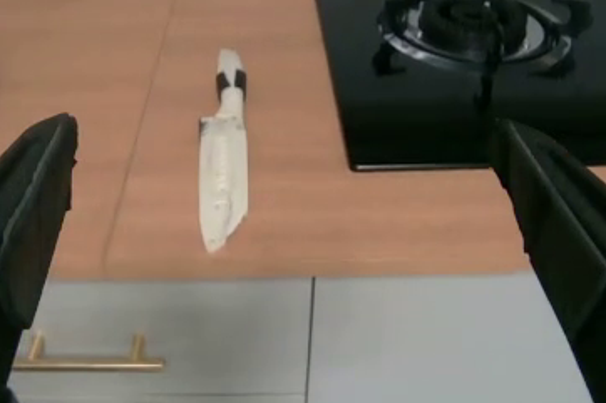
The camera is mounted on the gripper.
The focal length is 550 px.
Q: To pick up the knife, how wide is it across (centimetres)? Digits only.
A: 3.8
